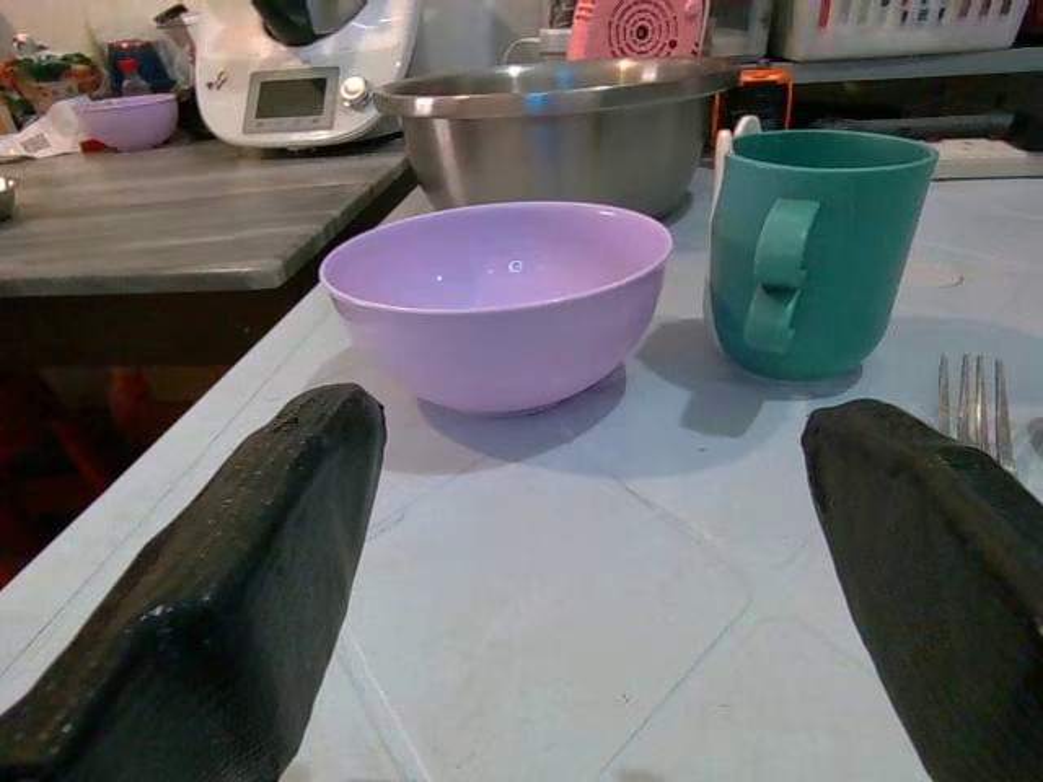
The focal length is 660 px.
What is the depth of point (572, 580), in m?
0.20
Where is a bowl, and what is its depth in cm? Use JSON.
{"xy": [515, 333], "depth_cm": 21.8}
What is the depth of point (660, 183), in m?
0.47
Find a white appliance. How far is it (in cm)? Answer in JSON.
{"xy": [269, 90], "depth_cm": 82.3}
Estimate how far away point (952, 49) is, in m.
0.67
